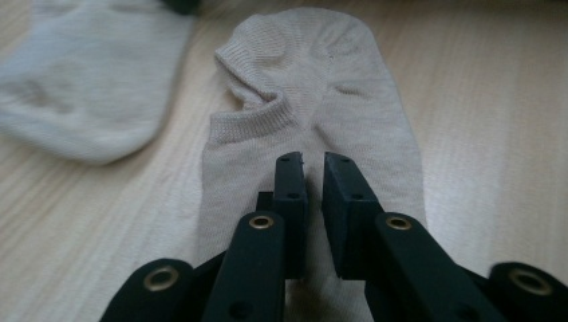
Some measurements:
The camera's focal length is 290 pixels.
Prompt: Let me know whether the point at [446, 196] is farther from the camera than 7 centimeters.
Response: Yes.

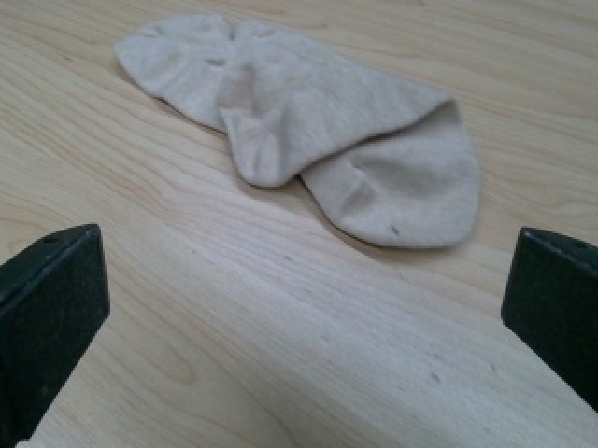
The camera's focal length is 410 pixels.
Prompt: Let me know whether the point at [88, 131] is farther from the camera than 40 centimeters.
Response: No.

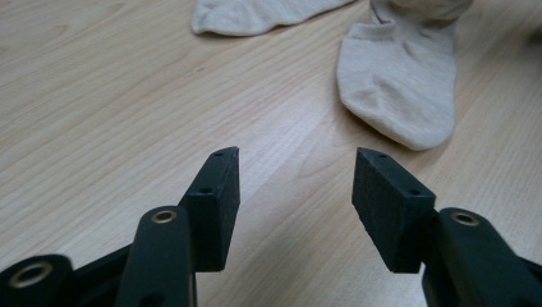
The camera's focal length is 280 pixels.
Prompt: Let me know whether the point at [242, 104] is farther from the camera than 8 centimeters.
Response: Yes.

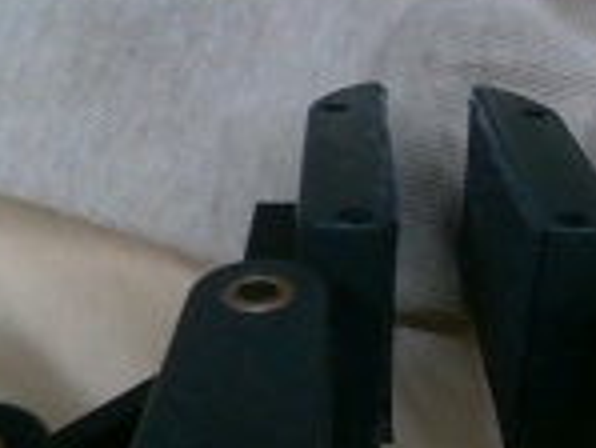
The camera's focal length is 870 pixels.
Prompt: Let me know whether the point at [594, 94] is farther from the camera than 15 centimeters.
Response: No.

